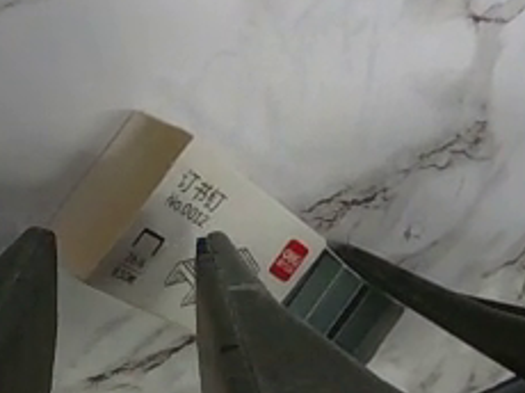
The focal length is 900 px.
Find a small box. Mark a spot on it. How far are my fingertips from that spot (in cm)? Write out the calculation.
Where the fingertips would meet: pixel (125, 249), depth ≈ 14.9 cm
Small box: pixel (160, 188), depth ≈ 15.1 cm
Forward = object depth − fingertip depth = 15.1 − 14.9 = 0.2 cm
Right of the fingertips ≈ 0.6 cm
Down from the fingertips ≈ -1.0 cm
Total distance = √(forward² + right² + down²) = √(0.2² + 0.6² + (-1.0)²) = 1.2 cm
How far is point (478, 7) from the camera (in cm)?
21.0
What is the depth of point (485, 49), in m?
0.221
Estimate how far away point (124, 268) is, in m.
0.156
